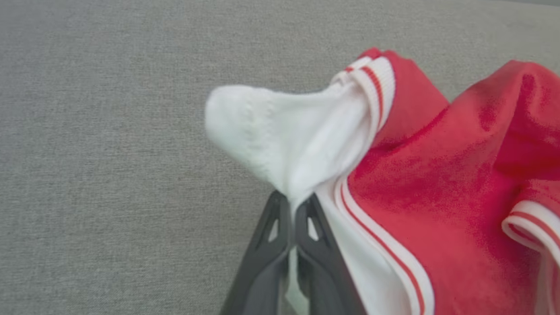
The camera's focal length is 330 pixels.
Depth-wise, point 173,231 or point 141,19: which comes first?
point 173,231
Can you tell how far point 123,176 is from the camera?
20.4 centimetres
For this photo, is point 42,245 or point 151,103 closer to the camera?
point 42,245
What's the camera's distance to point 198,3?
30.7 centimetres
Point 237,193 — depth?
20.6 centimetres
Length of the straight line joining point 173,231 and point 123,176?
4.9 centimetres
